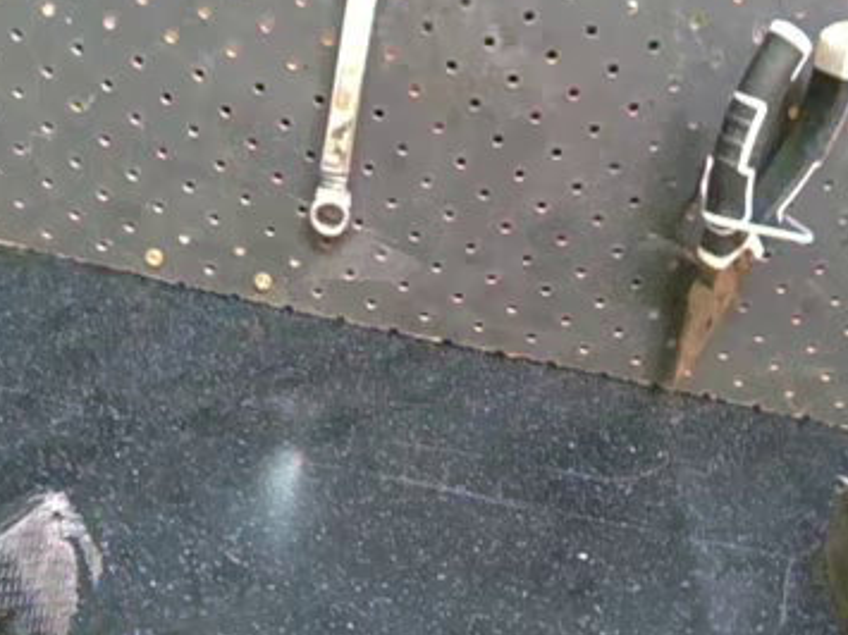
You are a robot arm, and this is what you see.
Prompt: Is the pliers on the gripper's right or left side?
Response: right

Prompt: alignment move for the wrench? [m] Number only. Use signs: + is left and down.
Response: [0.044, -0.014]

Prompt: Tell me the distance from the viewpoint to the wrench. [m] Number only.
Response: 0.307

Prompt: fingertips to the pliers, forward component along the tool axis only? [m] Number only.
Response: 0.239

